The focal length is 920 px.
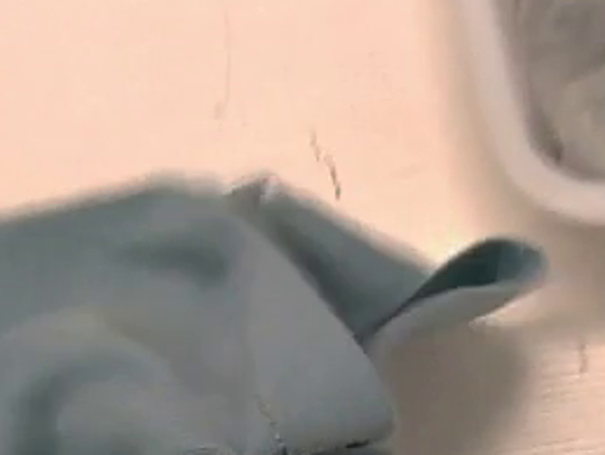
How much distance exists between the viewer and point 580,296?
386 millimetres

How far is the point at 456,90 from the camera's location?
427mm

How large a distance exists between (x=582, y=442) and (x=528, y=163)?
130 mm

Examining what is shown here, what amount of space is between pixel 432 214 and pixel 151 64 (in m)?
0.160

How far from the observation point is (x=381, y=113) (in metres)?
0.431

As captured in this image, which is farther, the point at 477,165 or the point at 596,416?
the point at 477,165

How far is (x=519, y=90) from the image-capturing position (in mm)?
321

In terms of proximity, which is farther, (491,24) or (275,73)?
(275,73)

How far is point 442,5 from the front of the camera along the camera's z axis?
0.443 metres

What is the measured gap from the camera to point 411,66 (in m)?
0.436

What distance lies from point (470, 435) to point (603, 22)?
0.177m

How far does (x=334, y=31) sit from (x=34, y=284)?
18.4 centimetres

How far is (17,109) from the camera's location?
470 millimetres

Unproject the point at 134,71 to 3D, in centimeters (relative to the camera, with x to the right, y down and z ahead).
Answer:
(-8.2, -7.5, 46.4)

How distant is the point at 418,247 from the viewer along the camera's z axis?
1.333 feet

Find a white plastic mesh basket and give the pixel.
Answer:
(486, 111)

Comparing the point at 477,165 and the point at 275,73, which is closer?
the point at 477,165

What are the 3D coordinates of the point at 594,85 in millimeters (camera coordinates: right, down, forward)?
(118, -56, 383)
